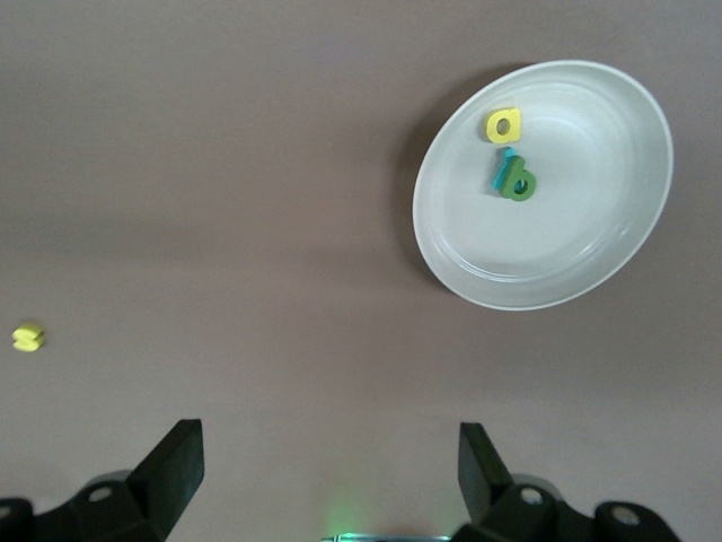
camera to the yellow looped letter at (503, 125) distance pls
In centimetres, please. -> 32.5
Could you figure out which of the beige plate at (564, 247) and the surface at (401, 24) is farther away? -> beige plate at (564, 247)
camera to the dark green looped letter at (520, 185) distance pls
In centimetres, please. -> 34.6
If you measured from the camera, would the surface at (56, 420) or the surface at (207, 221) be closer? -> surface at (207, 221)
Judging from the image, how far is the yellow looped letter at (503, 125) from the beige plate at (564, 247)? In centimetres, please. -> 12.4
